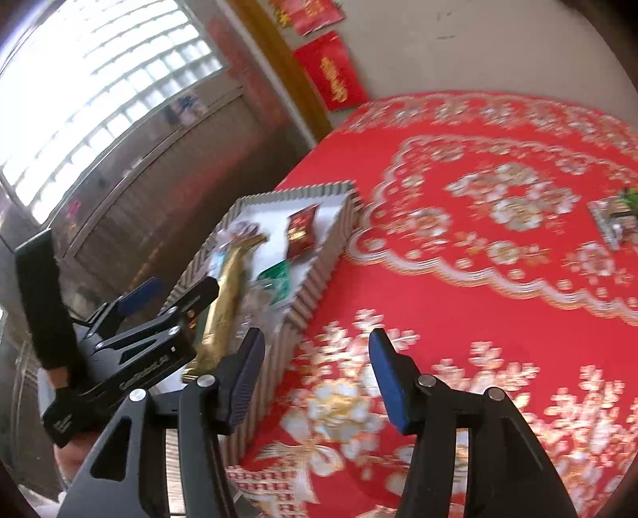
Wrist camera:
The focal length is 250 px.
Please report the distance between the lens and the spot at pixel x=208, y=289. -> Roughly 16.4 centimeters
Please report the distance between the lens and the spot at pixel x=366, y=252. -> Roughly 25.3 centimeters
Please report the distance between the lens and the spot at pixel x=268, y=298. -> Roughly 22.9 centimeters
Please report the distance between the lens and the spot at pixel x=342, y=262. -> Roughly 25.9 centimeters
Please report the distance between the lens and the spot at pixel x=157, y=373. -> Roughly 9.8 centimeters
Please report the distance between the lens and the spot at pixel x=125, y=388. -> Roughly 8.3 centimeters
